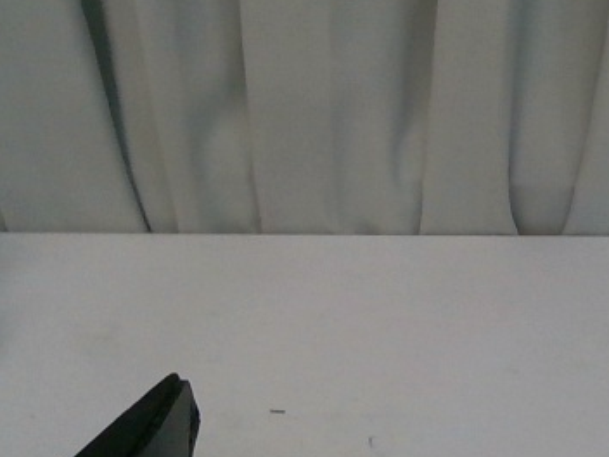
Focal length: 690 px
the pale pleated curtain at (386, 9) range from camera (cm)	49
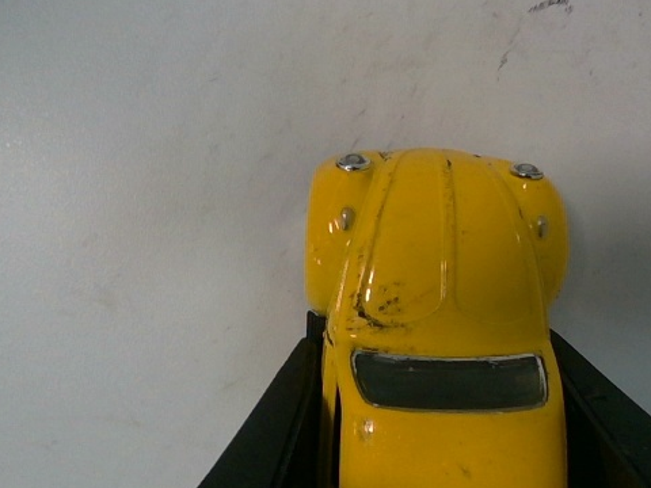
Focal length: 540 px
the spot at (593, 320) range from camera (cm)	11
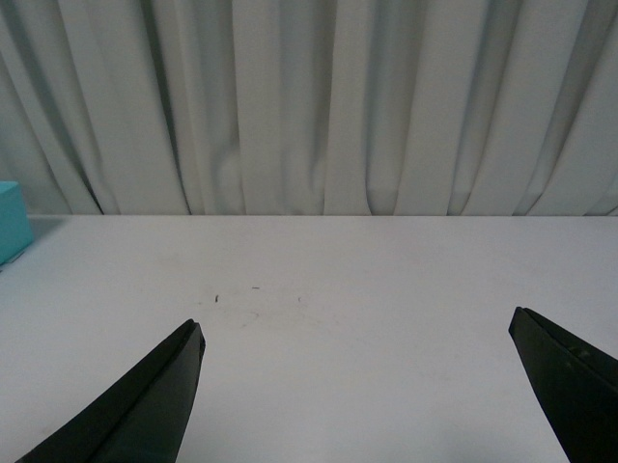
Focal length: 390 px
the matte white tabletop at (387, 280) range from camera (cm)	53
